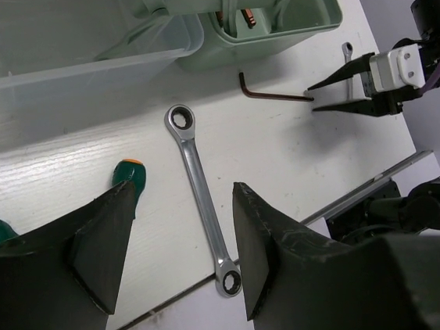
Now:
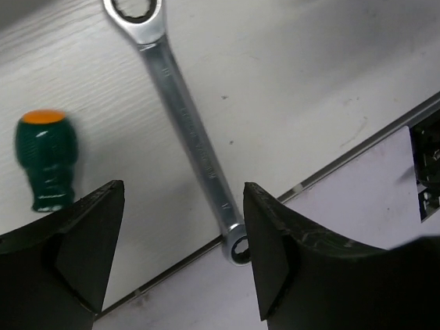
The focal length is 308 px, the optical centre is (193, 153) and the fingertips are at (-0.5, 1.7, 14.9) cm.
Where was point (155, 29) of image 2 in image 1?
[189, 134]
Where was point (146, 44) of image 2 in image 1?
[183, 139]
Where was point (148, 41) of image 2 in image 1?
[185, 138]
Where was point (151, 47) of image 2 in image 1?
[186, 142]
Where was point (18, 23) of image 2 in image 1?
[124, 120]
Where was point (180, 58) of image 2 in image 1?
[199, 151]
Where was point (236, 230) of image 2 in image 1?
[226, 264]
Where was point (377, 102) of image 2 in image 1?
[303, 198]
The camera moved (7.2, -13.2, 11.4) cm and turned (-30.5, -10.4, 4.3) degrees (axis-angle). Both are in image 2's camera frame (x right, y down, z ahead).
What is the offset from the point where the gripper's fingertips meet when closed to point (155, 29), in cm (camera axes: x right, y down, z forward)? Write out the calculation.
Same point in image 1: (189, 134)
Lens distortion: small
With the camera's turn undone = (189, 134) rotated by (30.5, 10.4, -4.3) degrees = (243, -59)
Disparity in x = 243 − 155 = 88 px
Pixels from centre = 243 − 193 = 50 px
Depth = (focal length × move right − pixels from centre × move ahead) / disparity = (308 × 7.2 − 50 × 11.4) / 88 = (2217.6 − 570) / 88 = 1647.6 / 88 = 18.7 cm
Right of the camera = (x − centre x) × depth / focal length = (155 − 193) × 18.7 / 308 = -2.3 cm
Down from the camera = (y − centre y) × depth / focal length = (29 − 153) × 18.7 / 308 = -7.5 cm
From the fingertips = (right, down, depth) − fingertips = (-2.3, -7.5, 18.7) − (-0.5, 1.7, 14.9) = (-1.8, -9.2, 3.8) cm
Is that point where the fingertips would close? no
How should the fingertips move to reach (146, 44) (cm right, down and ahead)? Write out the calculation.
Same point in image 1: (183, 139)
Lens distortion: small
With the camera's turn undone = (183, 139) rotated by (30.5, 10.4, -4.3) degrees = (236, -51)
Disparity in y = -51 − 44 = -95 px
Pixels from centre = -51 − 153 = -204 px
Depth = (focal length × move down − pixels from centre × move ahead) / disparity = (308 × (-13.2) − (-204) × 11.4) / (-95) = (-4065.6 − (-2325.6)) / (-95) = -1740 / (-95) = 18.3 cm
Right of the camera = (x − centre x) × depth / focal length = (146 − 193) × 18.3 / 308 = -2.8 cm
Down from the camera = (y − centre y) × depth / focal length = (44 − 153) × 18.3 / 308 = -6.5 cm
From the fingertips = (right, down, depth) − fingertips = (-2.8, -6.5, 18.3) − (-0.5, 1.7, 14.9) = (-2.3, -8.2, 3.4) cm
Is that point where the fingertips would close? no
